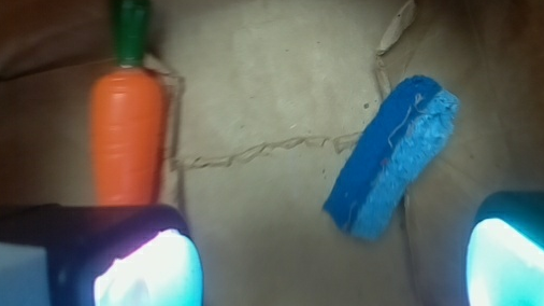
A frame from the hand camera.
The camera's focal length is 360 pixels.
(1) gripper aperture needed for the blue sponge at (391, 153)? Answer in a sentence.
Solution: It's about 2.8 cm across.
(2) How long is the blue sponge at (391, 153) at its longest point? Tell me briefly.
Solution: 6.8 cm or so.
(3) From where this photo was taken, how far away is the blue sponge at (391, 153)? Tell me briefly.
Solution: Maybe 13.6 cm.
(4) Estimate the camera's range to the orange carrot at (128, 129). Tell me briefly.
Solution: 14.6 cm from the camera.
